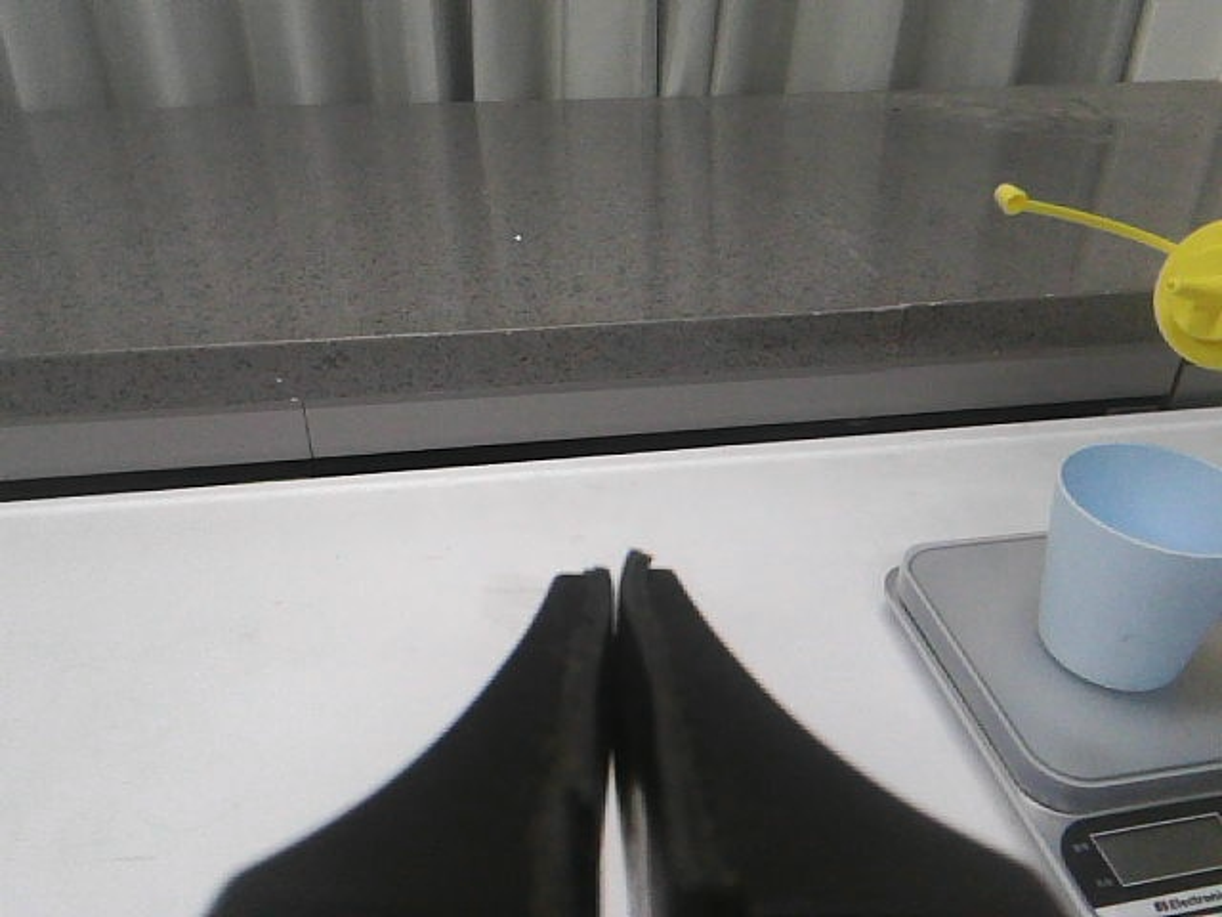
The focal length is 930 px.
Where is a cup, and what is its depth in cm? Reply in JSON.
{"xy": [1131, 591], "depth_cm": 35.6}
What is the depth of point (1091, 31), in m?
1.173
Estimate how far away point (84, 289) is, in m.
0.601
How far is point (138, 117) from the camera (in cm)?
101.0
